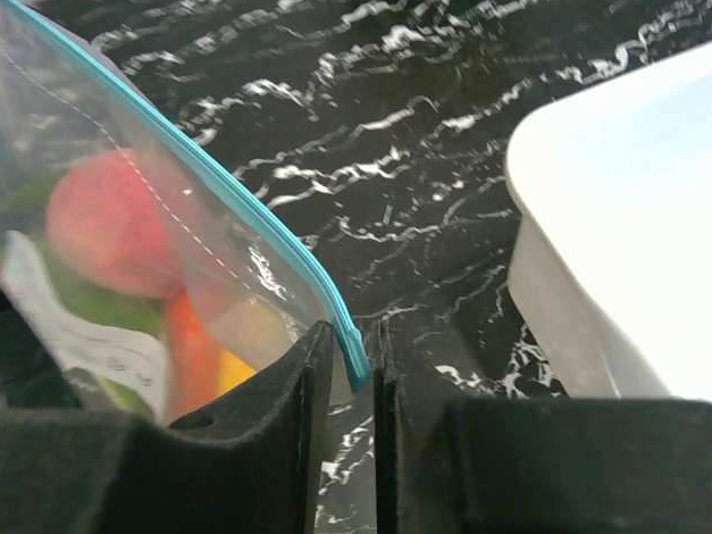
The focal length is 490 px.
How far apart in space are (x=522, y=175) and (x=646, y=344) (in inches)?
3.71

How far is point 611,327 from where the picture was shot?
7.95 inches

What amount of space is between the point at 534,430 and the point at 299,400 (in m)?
0.06

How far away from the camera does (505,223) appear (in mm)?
389

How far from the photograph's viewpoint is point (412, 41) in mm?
488

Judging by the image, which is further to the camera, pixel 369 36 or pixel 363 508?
pixel 369 36

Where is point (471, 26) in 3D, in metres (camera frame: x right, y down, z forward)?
(0.117, -0.243, 0.493)

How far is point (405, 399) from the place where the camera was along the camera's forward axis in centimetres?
8.2

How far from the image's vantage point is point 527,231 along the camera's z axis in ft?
0.94

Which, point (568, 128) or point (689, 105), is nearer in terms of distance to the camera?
point (568, 128)

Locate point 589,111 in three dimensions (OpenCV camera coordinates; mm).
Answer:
(121, -80, 250)

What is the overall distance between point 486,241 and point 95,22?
47.0 centimetres

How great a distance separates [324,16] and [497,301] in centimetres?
35.1

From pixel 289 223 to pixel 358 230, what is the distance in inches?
2.23

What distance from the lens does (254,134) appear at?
0.45m

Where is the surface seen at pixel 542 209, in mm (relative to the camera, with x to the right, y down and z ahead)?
(87, -27, 225)

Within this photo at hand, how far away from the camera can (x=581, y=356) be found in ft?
0.88

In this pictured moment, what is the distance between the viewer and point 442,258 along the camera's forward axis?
37.9cm

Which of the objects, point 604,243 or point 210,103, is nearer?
point 604,243

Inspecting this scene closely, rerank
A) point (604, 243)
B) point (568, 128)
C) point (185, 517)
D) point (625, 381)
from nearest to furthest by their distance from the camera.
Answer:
point (185, 517)
point (625, 381)
point (568, 128)
point (604, 243)

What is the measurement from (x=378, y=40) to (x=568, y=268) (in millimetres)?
367

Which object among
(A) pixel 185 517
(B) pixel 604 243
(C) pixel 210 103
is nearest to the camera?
(A) pixel 185 517

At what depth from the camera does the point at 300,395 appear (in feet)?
0.29
